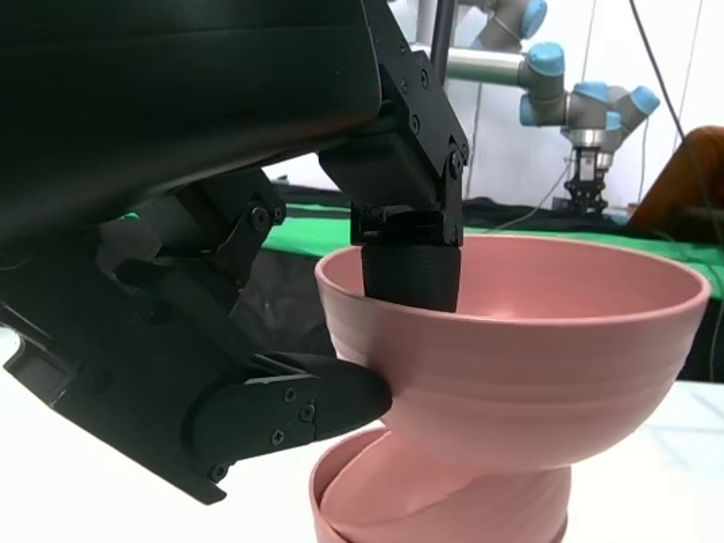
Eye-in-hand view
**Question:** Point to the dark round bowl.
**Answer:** I don't see any dark round bowl in this image.

